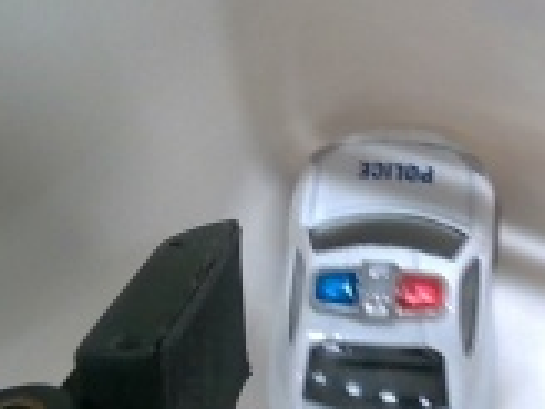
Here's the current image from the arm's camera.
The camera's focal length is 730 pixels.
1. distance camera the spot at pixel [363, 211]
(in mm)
around 126 millimetres
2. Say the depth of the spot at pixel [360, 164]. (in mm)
around 132 millimetres
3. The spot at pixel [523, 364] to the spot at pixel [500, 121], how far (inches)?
around 2.2 inches
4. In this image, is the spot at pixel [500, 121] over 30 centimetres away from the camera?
no
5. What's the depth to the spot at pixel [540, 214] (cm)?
around 13.6 centimetres
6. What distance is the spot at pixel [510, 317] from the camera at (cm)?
around 14.4 centimetres
